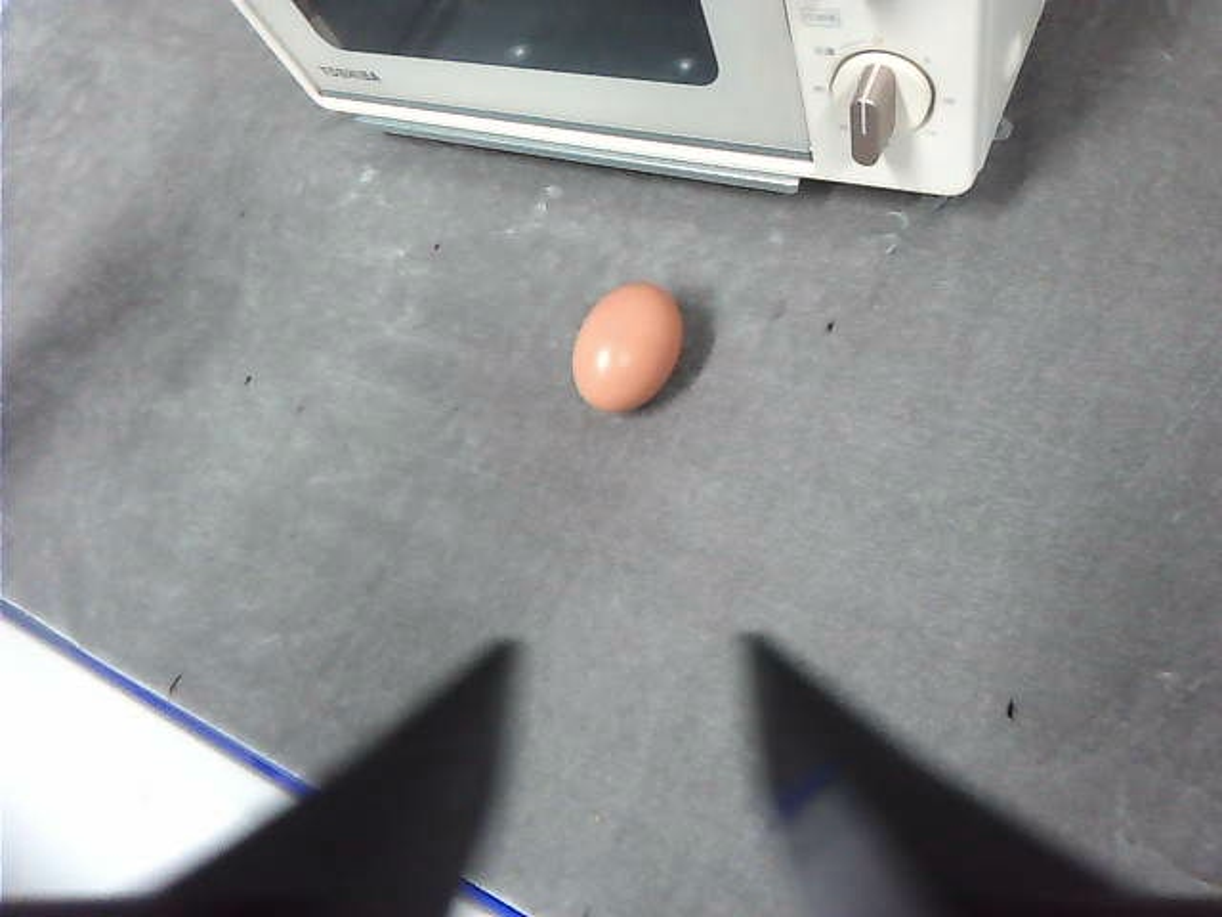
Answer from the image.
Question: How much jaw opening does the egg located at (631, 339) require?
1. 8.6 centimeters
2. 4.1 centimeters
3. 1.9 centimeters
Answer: 2

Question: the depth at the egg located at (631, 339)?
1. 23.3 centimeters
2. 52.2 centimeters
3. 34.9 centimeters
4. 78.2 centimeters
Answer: 3

